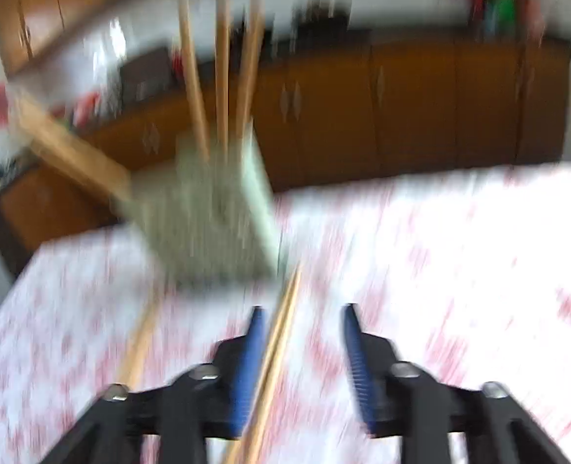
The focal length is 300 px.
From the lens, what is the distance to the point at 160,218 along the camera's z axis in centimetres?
25.2

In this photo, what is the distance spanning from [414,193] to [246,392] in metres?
0.365

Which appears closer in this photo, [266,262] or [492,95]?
[266,262]

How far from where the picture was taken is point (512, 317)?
20.3cm

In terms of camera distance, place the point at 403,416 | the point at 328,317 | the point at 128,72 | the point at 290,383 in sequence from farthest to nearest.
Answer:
the point at 128,72, the point at 328,317, the point at 290,383, the point at 403,416

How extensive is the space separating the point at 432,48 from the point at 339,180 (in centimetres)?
80.8

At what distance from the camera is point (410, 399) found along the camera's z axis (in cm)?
6.4

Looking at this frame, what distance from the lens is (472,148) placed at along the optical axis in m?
1.292

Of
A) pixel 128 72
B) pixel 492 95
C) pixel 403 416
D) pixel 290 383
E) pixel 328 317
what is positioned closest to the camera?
pixel 403 416

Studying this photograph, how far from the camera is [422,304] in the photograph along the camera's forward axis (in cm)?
24.6

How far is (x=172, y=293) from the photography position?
1.105 ft

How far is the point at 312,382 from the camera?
216 millimetres

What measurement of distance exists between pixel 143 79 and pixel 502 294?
2166 millimetres

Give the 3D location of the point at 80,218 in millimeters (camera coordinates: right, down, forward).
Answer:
(-1390, -97, 1711)

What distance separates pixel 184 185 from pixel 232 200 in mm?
41

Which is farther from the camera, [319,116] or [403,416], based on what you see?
[319,116]

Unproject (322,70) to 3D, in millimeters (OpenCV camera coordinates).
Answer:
(150, -702, 1181)

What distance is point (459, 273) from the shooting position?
0.855ft

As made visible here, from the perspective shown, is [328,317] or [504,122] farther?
[504,122]

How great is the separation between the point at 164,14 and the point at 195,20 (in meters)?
0.247

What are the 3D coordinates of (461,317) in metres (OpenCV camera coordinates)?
(0.151, 0.074, 0.223)

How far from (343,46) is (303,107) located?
0.337 m

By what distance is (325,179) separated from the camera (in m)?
1.519
